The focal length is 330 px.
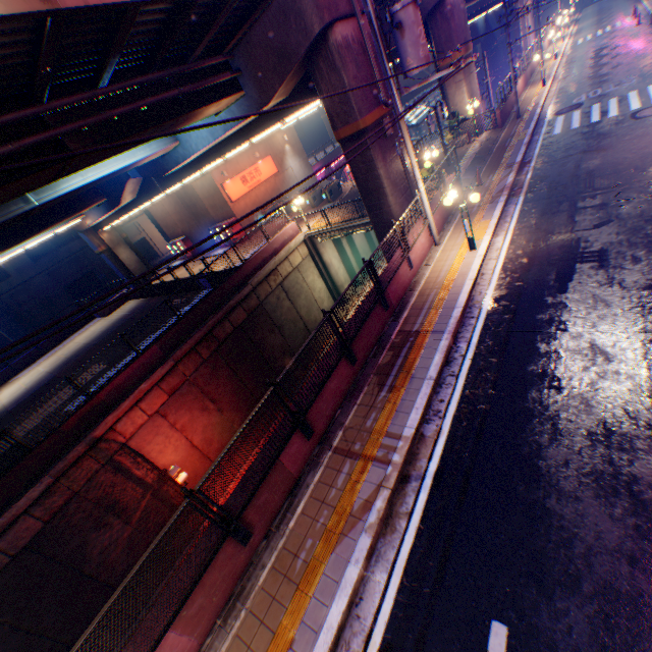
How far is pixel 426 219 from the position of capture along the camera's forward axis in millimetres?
12305

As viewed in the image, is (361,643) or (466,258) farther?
(466,258)

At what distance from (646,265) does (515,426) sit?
556cm

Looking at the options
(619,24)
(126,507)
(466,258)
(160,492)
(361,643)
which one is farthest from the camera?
(619,24)

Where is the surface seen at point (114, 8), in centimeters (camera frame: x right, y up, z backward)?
(-428, 643, -661)

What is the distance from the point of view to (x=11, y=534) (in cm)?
1138

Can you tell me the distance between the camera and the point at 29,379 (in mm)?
24609

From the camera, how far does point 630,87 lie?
57.8ft

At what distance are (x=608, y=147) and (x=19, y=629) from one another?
1138 inches

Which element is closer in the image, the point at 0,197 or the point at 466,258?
the point at 0,197

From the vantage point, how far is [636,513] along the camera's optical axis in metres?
4.60

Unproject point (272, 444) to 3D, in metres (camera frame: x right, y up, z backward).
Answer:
(-1.06, -2.36, -6.47)

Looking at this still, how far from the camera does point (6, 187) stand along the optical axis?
26.0ft

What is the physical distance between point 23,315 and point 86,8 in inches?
1736

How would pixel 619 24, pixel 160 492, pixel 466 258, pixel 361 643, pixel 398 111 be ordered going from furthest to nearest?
pixel 619 24
pixel 160 492
pixel 466 258
pixel 398 111
pixel 361 643

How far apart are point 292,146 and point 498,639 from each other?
121 feet

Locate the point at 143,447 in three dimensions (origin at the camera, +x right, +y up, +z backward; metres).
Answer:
(-8.22, -5.47, -14.66)

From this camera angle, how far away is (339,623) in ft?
16.3

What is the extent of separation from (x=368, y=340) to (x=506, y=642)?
6.48 metres

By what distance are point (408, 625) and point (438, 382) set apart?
460 cm

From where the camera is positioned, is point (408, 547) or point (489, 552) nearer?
point (489, 552)

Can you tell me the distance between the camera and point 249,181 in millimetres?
28703

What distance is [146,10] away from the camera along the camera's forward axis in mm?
7777
